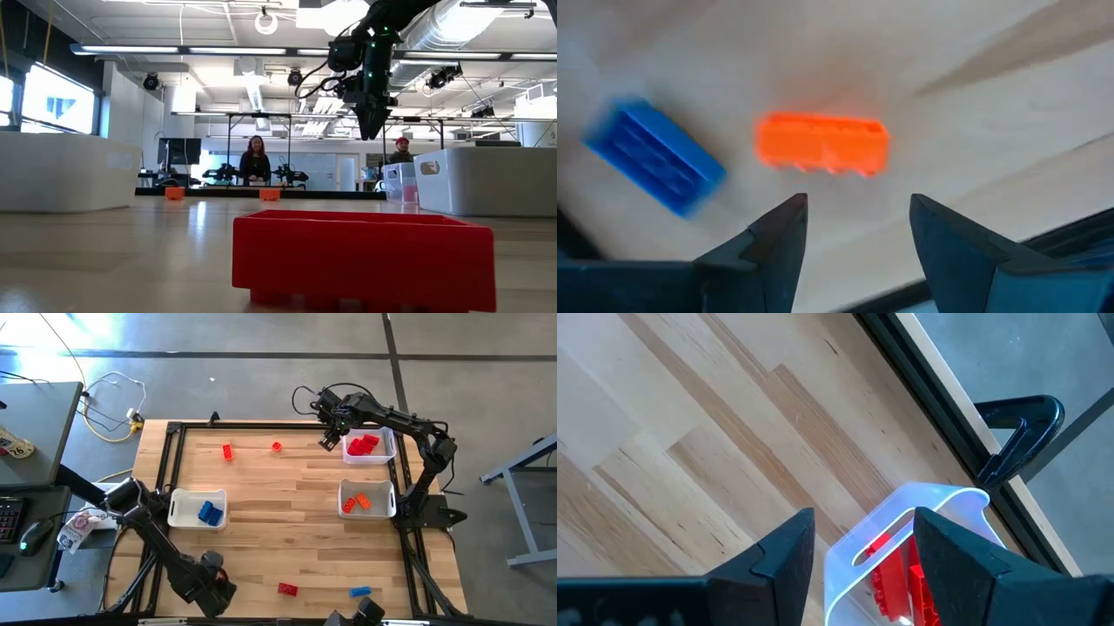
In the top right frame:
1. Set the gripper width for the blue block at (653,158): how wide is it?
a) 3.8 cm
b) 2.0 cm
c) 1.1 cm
a)
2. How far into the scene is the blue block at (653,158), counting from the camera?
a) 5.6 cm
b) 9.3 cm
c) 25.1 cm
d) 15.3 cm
d)
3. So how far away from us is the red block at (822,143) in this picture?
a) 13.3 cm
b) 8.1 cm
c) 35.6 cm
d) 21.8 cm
a)
